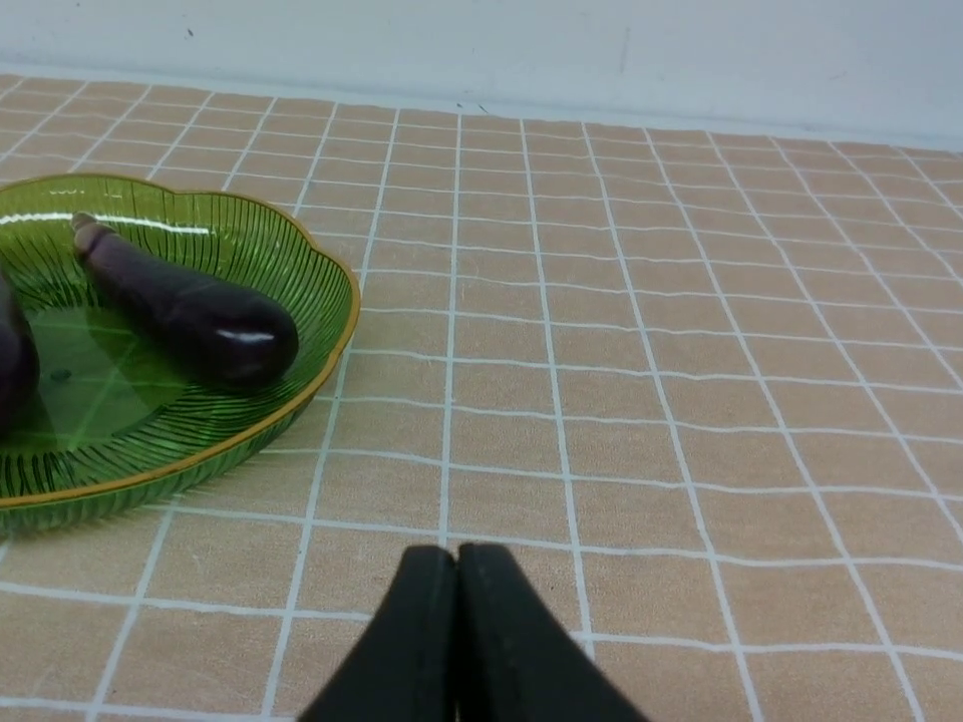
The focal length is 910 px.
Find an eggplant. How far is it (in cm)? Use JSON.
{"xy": [213, 322], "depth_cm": 36.6}
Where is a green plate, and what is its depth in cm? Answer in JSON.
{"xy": [132, 434], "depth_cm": 36.7}
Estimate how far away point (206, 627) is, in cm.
29.3
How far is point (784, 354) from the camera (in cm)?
45.9
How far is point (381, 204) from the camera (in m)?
0.575
